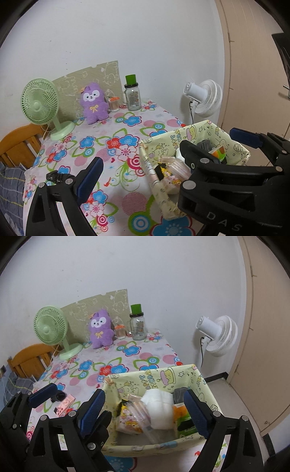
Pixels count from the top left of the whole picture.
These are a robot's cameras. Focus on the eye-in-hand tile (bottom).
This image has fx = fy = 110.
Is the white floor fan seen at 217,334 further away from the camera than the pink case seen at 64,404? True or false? true
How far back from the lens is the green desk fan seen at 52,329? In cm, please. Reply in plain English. The estimated depth of the green desk fan seen at 52,329 from the camera is 38.6 centimeters.
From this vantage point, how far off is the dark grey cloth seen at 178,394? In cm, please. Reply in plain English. Seen from the camera, the dark grey cloth seen at 178,394 lies at a depth of 21.9 centimeters.
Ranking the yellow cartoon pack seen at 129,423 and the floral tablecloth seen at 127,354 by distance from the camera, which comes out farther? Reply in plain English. Looking at the yellow cartoon pack seen at 129,423 and the floral tablecloth seen at 127,354, the one further back is the floral tablecloth.
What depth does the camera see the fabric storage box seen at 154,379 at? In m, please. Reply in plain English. In this image, the depth of the fabric storage box seen at 154,379 is roughly 0.236 meters.
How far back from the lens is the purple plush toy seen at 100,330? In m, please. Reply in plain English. Seen from the camera, the purple plush toy seen at 100,330 lies at a depth of 0.544 meters.
